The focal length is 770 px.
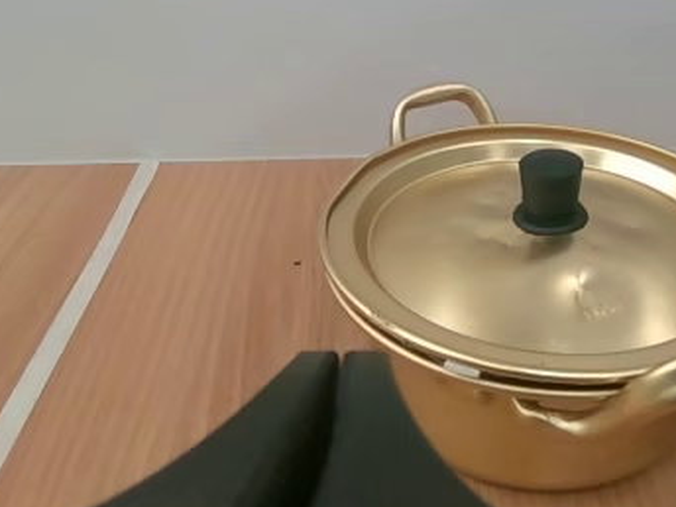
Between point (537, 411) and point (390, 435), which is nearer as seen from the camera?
point (390, 435)

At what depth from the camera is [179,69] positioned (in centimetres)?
47.4

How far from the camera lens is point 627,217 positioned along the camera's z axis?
0.285 metres

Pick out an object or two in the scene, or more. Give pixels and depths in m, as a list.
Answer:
- knob (549, 191): 0.268 m
- gold pot (539, 443): 0.250 m
- lid (450, 252): 0.276 m

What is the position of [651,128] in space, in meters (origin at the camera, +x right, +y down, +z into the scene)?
(0.204, -0.081, 0.474)

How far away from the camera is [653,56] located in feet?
1.464

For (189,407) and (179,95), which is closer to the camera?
(189,407)

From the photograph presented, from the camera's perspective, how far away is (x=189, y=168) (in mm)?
503

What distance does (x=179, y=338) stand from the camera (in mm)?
363

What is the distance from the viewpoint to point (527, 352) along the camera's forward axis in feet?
0.752

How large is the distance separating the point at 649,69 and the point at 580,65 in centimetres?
4.4

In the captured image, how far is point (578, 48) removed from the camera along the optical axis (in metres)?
0.446

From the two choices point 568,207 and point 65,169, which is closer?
point 568,207

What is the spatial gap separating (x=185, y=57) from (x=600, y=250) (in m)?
0.300

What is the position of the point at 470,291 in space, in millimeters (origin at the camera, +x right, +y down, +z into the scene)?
(45, 13, 259)

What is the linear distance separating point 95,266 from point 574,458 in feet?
0.884

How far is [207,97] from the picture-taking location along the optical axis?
0.483 metres
